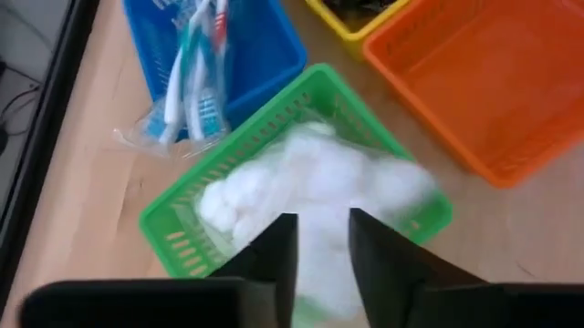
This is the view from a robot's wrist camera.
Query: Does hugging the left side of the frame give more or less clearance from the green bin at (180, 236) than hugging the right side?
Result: Less.
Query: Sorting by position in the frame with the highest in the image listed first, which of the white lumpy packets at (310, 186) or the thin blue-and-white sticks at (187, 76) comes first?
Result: The thin blue-and-white sticks.
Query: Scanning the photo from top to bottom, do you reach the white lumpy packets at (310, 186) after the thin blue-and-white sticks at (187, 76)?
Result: Yes.
